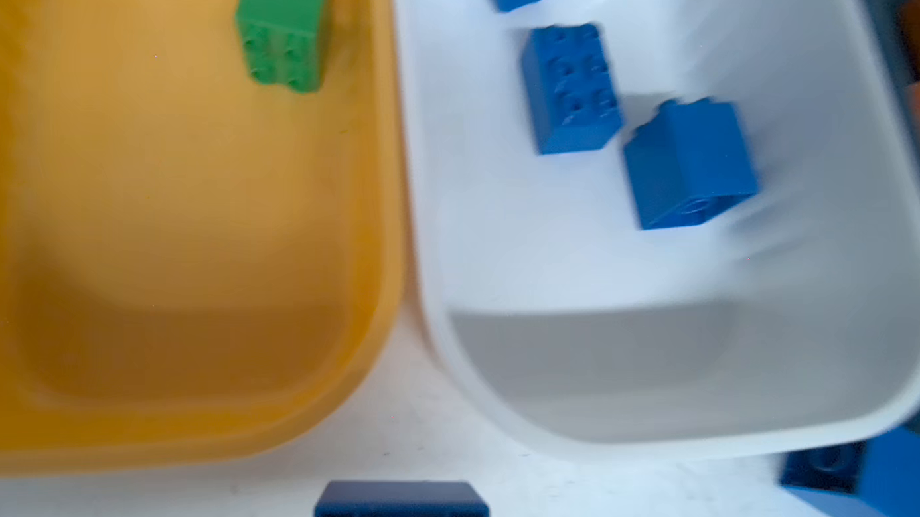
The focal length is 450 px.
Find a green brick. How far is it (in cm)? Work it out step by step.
Pixel: (282, 12)
Endpoints: (237, 8), (327, 21)
Size in pixels = √((327 − 237)² + (21 − 8)²) = 91 px
Actual size ≈ 3.5 cm
Depth = focal length × actual size / size in pixels = 450 × 3.5 / 91 = 17.3 cm
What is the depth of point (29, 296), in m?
0.176
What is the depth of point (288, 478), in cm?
17.2
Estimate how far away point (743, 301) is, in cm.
19.3
